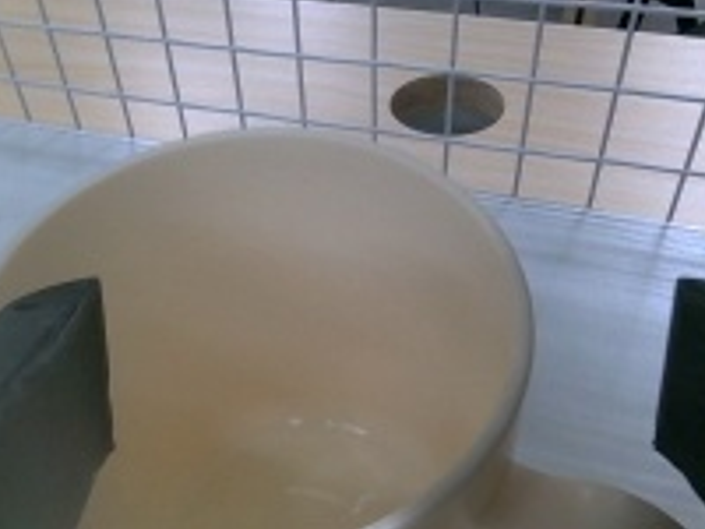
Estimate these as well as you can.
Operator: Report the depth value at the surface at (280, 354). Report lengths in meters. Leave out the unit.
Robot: 0.181
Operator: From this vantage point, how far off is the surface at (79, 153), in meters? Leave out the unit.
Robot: 0.301
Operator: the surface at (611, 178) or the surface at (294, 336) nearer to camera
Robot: surface at (294, 336)
